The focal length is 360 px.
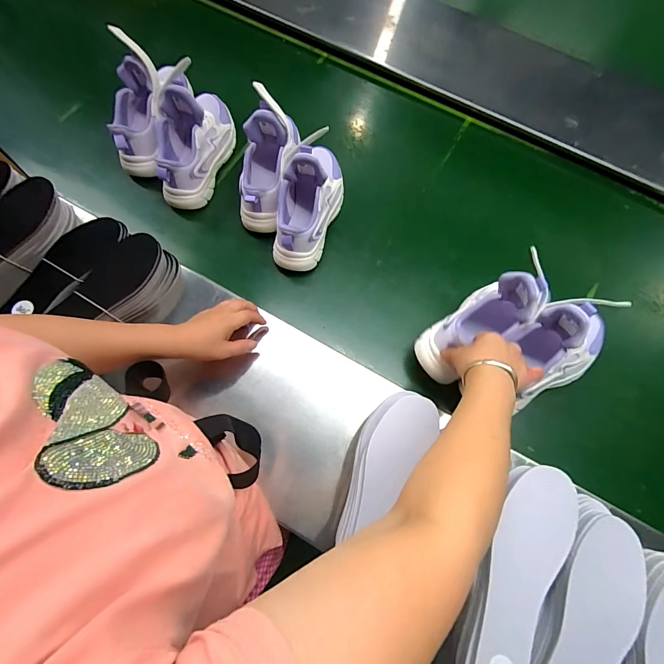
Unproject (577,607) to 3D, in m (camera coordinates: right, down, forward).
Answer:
(0.279, 0.313, 0.409)

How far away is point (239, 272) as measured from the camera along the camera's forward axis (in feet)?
2.07

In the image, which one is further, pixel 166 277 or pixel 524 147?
pixel 524 147

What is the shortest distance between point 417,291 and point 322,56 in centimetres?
57.2

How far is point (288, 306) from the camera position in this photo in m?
0.61

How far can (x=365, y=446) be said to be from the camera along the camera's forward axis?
427 millimetres

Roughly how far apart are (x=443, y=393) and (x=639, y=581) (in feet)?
0.95

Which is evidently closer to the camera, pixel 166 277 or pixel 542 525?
pixel 542 525

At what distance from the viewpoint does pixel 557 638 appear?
396 millimetres

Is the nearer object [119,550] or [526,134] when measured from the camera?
[119,550]

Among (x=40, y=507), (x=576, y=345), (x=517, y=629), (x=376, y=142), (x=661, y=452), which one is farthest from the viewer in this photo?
(x=376, y=142)

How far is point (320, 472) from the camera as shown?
1.595 ft

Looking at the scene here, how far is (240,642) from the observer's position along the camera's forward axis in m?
0.15

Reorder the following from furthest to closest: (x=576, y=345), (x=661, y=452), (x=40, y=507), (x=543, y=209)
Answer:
(x=543, y=209) → (x=661, y=452) → (x=576, y=345) → (x=40, y=507)

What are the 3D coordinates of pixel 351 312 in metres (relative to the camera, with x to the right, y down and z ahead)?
(0.032, -0.033, 0.604)

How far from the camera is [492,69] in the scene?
766 mm

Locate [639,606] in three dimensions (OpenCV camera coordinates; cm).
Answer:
(33.5, 29.9, 39.2)

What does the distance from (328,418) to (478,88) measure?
766mm

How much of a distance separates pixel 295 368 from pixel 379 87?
2.051 ft

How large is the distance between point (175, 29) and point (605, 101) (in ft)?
3.30

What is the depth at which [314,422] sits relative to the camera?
513 millimetres

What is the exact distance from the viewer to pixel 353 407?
1.695 ft

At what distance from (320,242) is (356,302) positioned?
0.12m
